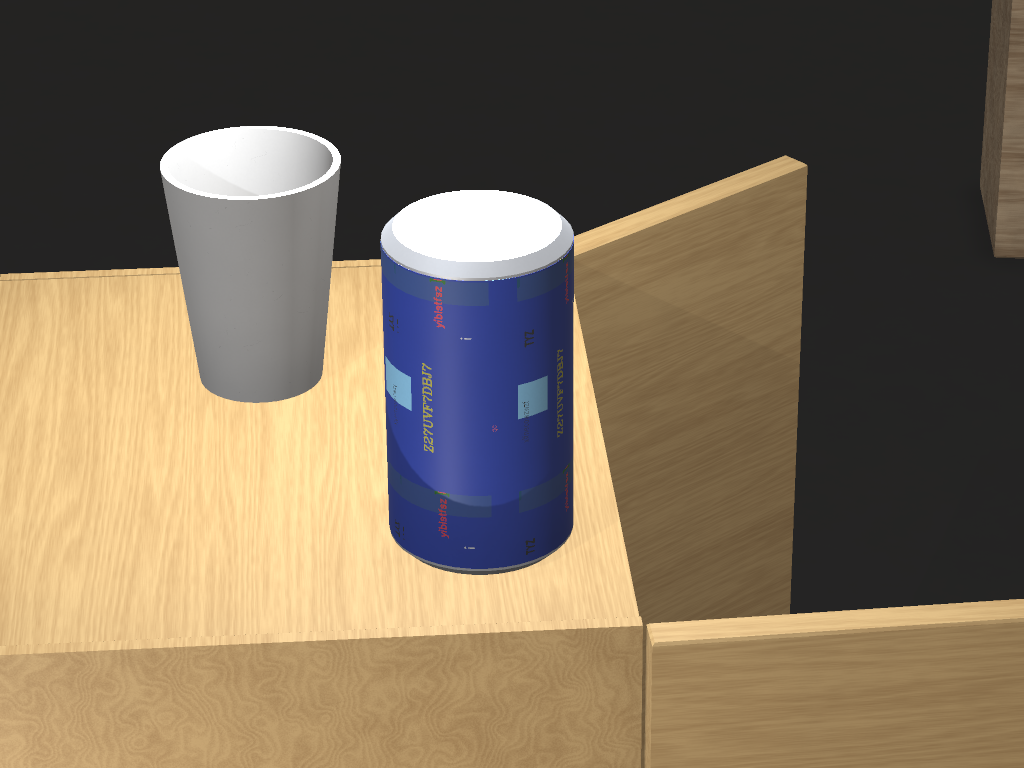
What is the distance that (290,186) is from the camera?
122.9 cm

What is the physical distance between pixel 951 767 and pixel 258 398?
0.305 meters

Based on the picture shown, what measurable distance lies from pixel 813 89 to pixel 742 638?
3.728 m

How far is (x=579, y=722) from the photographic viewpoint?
1090 mm

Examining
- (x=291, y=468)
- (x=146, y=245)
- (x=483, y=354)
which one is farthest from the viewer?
(x=146, y=245)

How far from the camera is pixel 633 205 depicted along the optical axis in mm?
4378

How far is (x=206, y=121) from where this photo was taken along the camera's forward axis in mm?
4650

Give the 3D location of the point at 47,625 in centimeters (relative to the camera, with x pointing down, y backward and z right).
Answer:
(8.3, -107.8, -15.9)

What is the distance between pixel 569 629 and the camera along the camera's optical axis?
1072 millimetres

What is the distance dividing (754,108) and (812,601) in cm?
137.8

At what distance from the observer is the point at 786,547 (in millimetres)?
1505

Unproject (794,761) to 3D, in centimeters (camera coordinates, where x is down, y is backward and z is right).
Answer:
(13.1, -109.4, 9.8)

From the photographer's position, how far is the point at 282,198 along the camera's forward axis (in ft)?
3.836

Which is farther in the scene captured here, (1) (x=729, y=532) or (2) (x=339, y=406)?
(1) (x=729, y=532)

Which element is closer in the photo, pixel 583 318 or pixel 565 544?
pixel 565 544

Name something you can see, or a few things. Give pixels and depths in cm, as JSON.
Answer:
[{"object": "can", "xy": [479, 380], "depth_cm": 106.3}]

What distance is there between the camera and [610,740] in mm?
1095

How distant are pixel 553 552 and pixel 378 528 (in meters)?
0.067
